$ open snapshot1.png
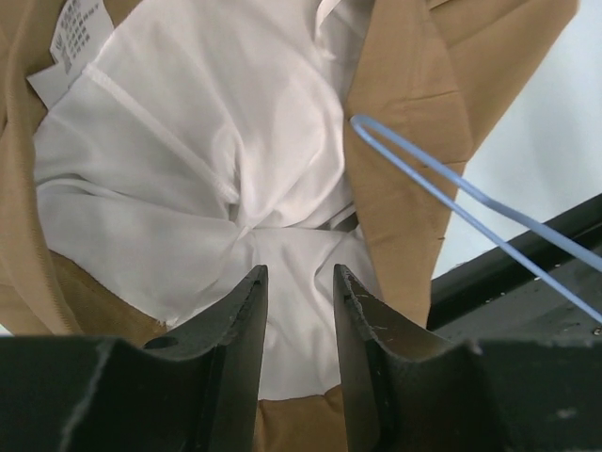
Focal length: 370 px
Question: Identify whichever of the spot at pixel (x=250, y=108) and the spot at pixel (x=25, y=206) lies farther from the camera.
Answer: the spot at pixel (x=250, y=108)

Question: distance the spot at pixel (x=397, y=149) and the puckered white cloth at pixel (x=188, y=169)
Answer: approximately 10.3 centimeters

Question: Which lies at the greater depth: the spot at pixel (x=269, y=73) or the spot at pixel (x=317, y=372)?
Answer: the spot at pixel (x=317, y=372)

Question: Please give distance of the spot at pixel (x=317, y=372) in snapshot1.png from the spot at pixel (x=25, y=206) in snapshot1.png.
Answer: approximately 16.1 centimeters

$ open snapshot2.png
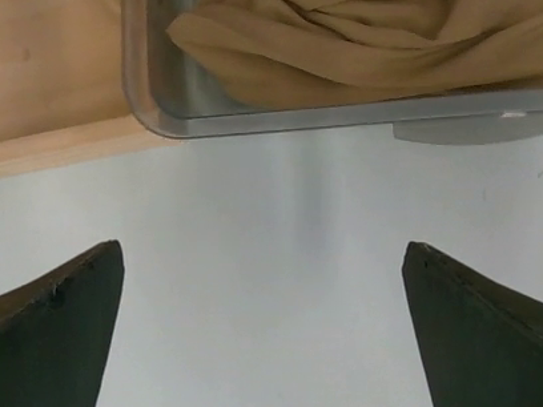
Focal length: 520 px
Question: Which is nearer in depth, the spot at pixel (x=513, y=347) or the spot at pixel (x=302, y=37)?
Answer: the spot at pixel (x=513, y=347)

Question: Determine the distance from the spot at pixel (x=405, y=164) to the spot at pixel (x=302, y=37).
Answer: approximately 11.9 centimeters

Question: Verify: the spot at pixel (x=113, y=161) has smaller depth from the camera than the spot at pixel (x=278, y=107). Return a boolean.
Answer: false

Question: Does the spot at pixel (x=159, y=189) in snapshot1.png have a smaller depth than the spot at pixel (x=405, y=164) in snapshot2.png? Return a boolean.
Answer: true

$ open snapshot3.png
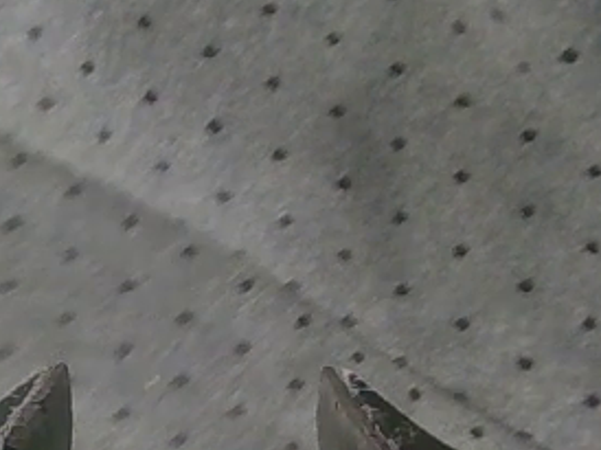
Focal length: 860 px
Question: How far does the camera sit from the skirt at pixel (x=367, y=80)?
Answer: approximately 25.8 centimeters

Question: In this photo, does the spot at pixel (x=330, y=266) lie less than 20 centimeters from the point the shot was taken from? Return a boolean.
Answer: false

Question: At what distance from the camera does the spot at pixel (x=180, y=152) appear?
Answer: approximately 27.4 centimeters

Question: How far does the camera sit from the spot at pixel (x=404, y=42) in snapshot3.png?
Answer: approximately 25.4 centimeters

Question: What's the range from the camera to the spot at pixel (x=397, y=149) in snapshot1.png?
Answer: approximately 18.6 centimeters

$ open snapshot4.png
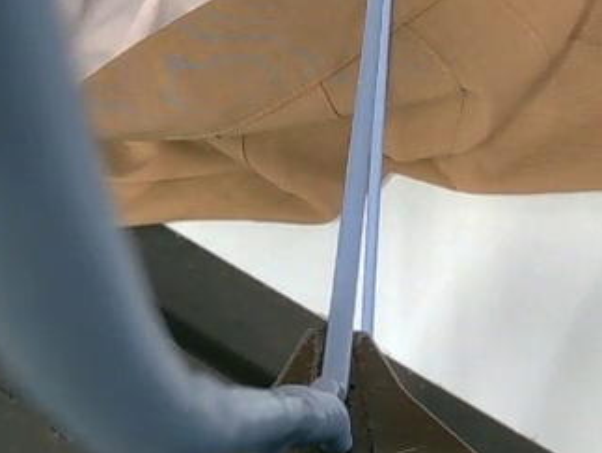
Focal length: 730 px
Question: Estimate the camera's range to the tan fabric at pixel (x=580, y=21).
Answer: approximately 29.8 centimeters

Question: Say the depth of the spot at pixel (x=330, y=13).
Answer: approximately 24.4 centimeters

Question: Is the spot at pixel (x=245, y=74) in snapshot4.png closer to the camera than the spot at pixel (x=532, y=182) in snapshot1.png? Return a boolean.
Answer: true

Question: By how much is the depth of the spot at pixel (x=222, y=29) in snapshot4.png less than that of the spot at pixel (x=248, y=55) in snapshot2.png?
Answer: 10.2 centimeters

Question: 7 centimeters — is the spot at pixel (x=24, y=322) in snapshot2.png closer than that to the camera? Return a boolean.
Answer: false

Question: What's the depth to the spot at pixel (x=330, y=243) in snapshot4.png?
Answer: approximately 31.8 centimeters

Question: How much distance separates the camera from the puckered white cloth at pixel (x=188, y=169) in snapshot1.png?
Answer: approximately 17.2 centimeters

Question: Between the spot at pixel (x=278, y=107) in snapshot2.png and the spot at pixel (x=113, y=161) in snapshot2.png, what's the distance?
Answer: approximately 16.1 centimeters

